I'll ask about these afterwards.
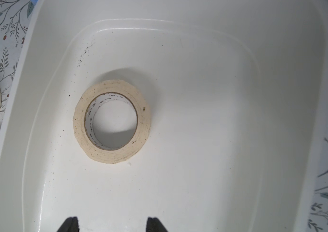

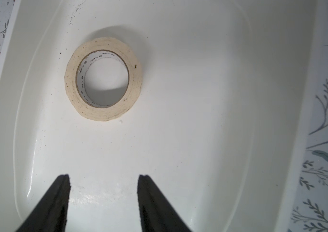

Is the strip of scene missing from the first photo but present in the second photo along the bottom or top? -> bottom
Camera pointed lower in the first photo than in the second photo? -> no
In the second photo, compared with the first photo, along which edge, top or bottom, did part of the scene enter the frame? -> bottom
